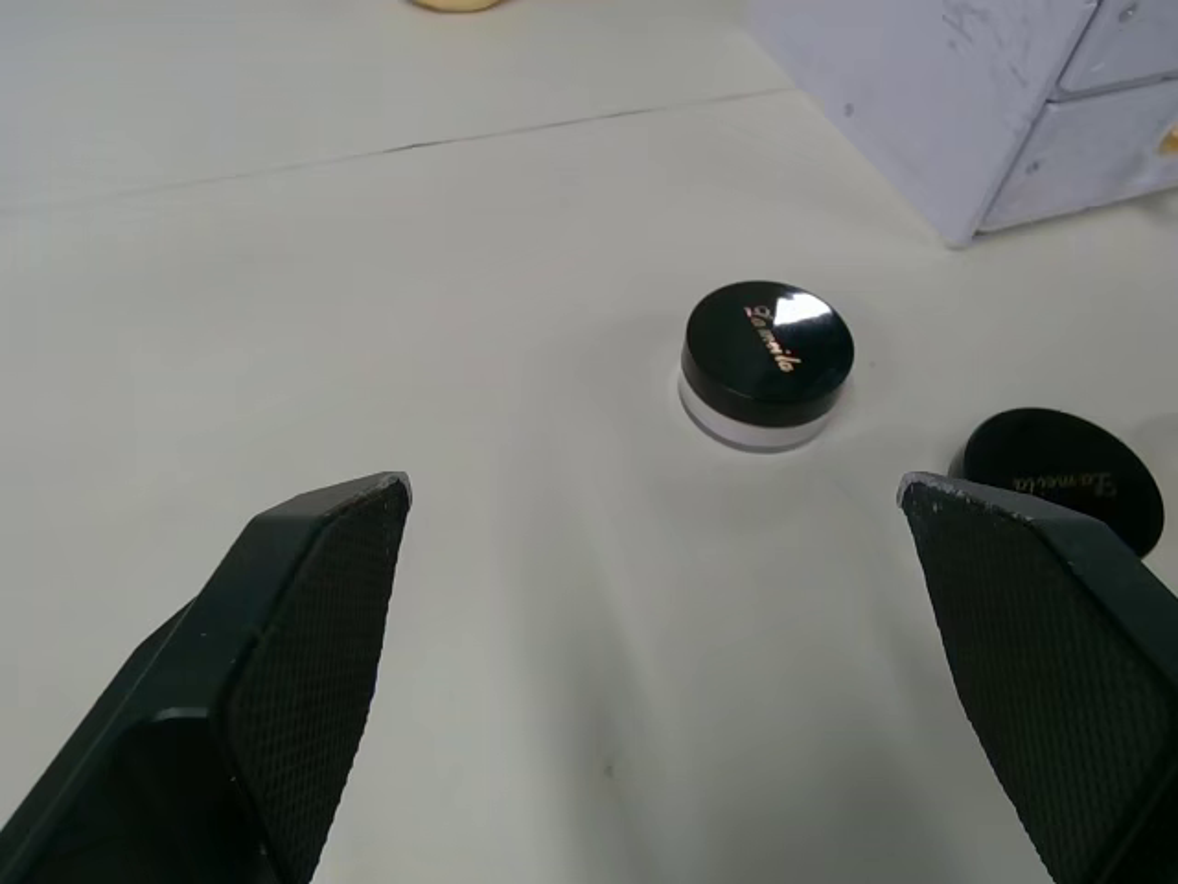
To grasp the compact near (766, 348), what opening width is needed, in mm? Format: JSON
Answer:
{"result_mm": 48}
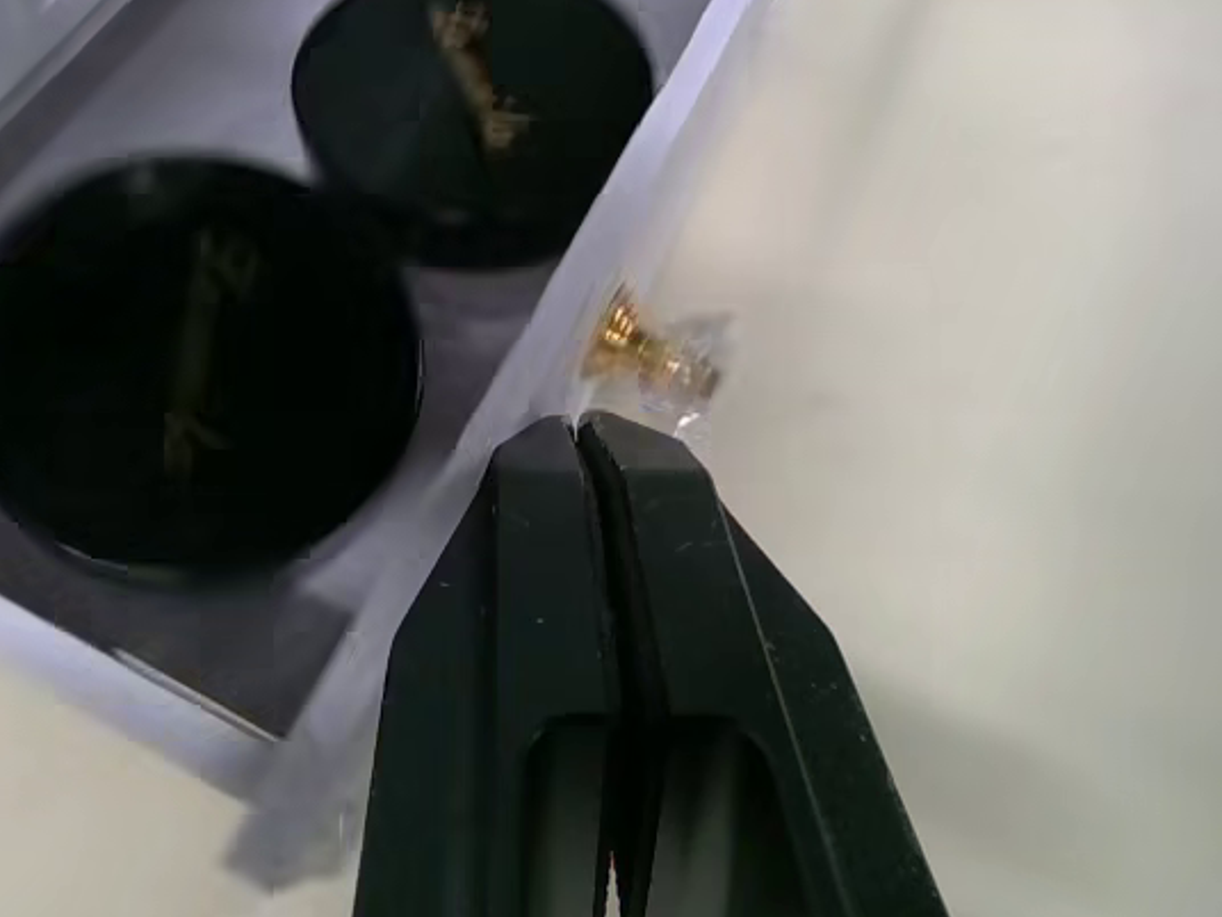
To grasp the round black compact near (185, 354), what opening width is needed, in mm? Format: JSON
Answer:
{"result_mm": 49}
